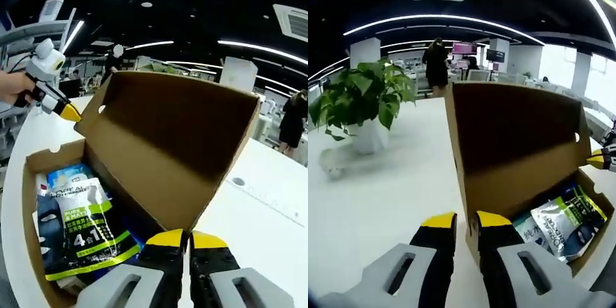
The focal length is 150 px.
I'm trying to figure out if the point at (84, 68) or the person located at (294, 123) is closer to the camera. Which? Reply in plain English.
Of the point at (84, 68) and the person located at (294, 123), the lower depth value goes to the person located at (294, 123).
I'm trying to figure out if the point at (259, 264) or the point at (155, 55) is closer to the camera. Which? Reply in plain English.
Of the point at (259, 264) and the point at (155, 55), the lower depth value goes to the point at (259, 264).
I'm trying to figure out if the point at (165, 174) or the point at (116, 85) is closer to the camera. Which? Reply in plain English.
Of the point at (165, 174) and the point at (116, 85), the lower depth value goes to the point at (165, 174).
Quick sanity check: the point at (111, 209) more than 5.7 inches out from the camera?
Yes
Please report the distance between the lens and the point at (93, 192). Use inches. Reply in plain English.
In camera coordinates, the point at (93, 192) has a depth of 8.7 inches.
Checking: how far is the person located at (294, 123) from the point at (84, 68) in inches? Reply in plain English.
Straight-line distance, the person located at (294, 123) to the point at (84, 68): 271.9 inches.
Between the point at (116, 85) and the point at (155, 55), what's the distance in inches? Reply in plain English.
The straight-line distance between the point at (116, 85) and the point at (155, 55) is 264.9 inches.
